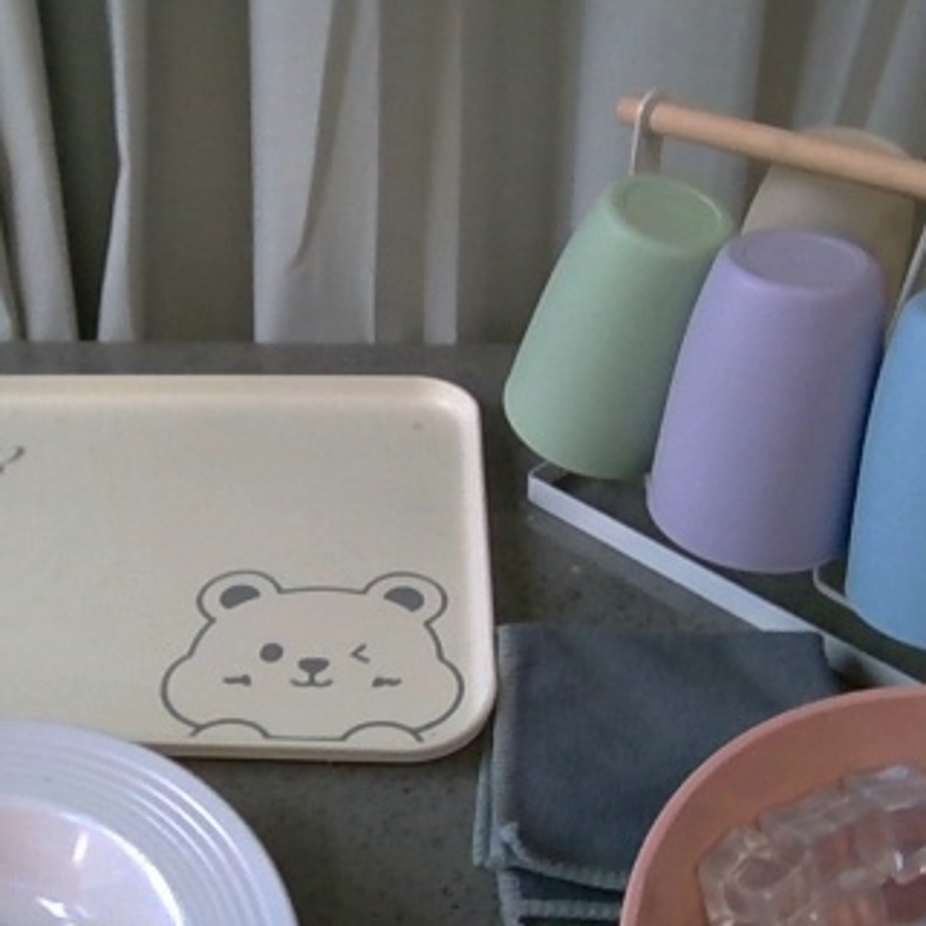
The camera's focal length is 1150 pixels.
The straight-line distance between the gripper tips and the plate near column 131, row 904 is 27.3 centimeters.
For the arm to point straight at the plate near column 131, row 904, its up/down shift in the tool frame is 20.8 centimeters down.
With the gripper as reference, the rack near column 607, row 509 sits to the right.
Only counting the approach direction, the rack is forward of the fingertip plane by 37.9 centimeters.
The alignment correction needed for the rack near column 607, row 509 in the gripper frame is 10.1 centimeters right and 20.2 centimeters down.
